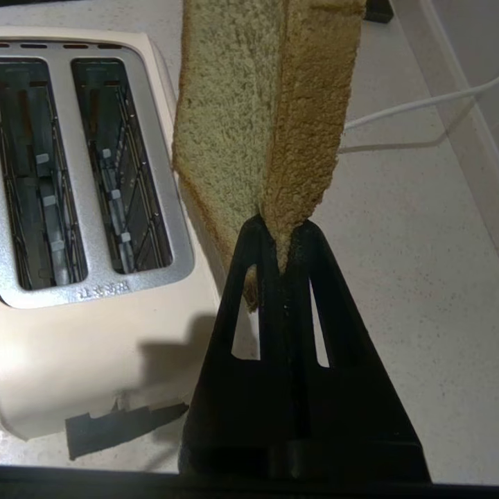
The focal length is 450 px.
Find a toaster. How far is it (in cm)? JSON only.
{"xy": [86, 281], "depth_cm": 21.5}
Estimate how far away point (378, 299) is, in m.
0.478
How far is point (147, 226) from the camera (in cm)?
24.9
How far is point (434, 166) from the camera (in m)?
0.585
